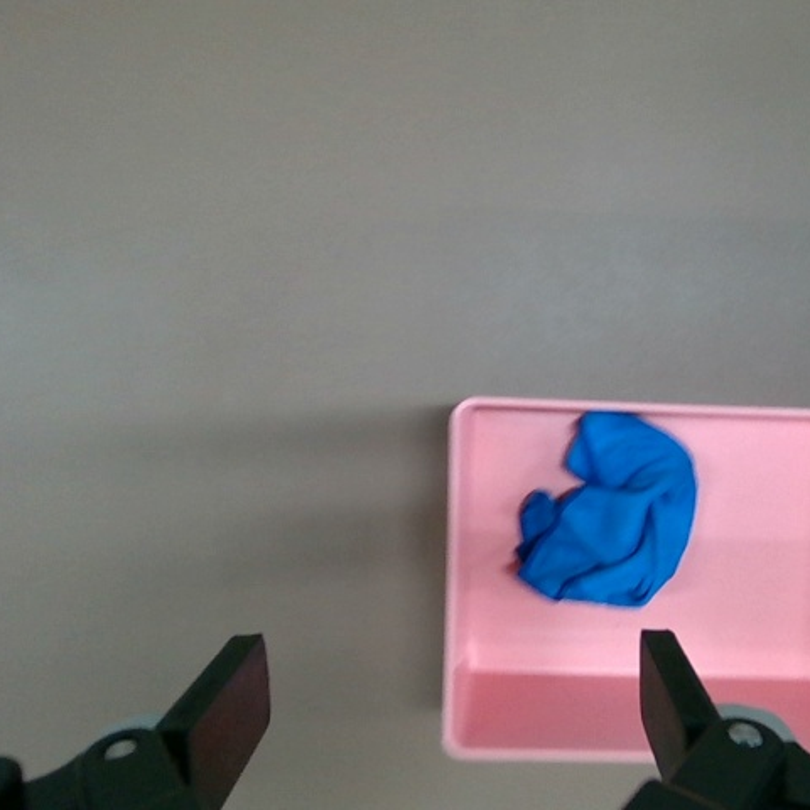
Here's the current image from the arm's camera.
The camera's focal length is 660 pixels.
The blue cloth at (606, 544) is how far from the camera? Answer: approximately 482 mm
Which way to the blue cloth at (606, 544) from the tool tip, left or right? Answer: right
